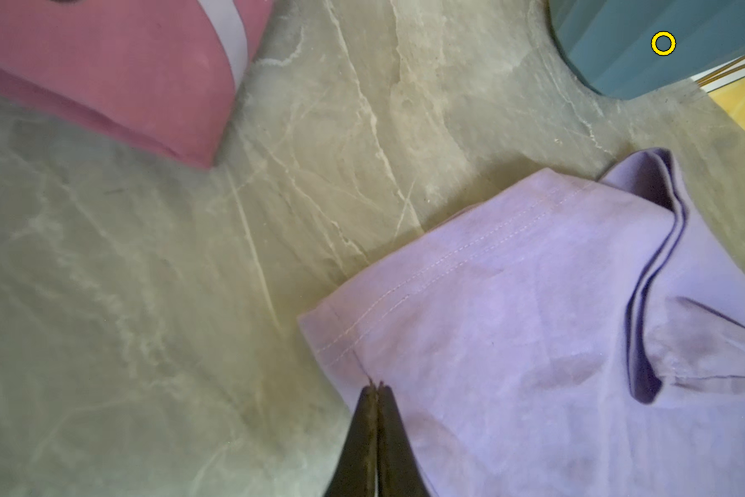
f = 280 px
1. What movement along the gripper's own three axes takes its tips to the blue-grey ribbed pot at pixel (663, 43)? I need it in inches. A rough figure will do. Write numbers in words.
Right by seven inches, up by four inches, forward by five inches
